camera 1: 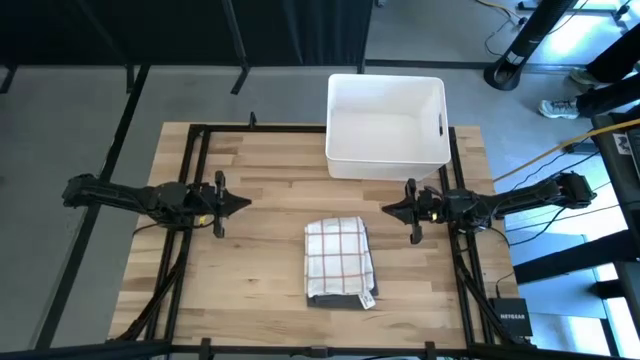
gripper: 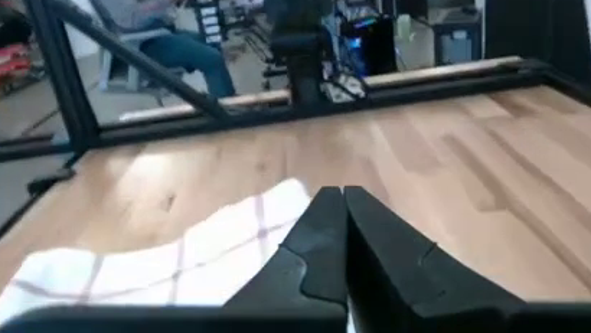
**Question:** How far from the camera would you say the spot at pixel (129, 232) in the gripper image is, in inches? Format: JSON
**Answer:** {"estimate_in": 18.7}

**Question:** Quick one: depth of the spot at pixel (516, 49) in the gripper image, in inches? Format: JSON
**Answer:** {"estimate_in": 119.6}

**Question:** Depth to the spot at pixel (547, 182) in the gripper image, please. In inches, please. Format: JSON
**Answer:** {"estimate_in": 17.5}

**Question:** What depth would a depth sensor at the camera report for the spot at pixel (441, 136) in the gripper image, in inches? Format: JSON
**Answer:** {"estimate_in": 22.7}

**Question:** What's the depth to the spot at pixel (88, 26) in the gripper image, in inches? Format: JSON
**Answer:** {"estimate_in": 27.4}

